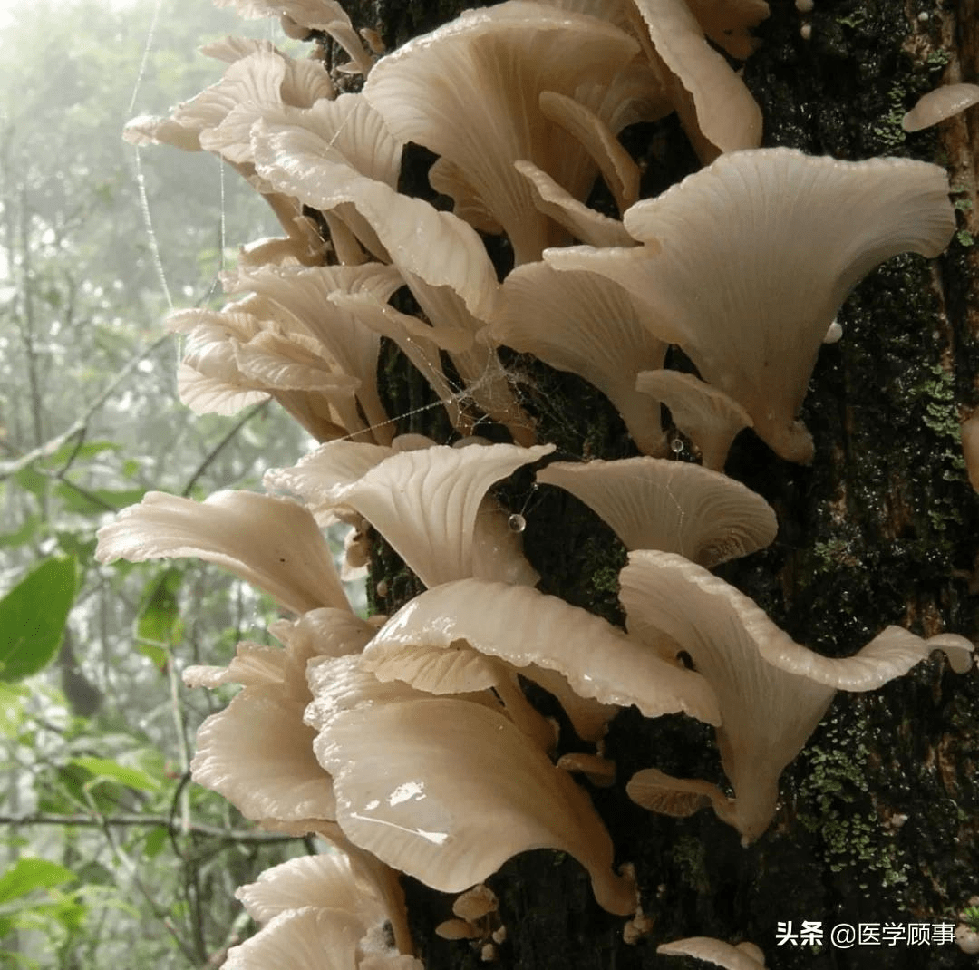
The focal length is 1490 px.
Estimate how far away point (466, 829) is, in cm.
31.5
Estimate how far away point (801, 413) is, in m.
0.338
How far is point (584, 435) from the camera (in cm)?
35.4
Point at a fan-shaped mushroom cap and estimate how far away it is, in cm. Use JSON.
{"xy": [770, 268], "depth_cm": 31.8}
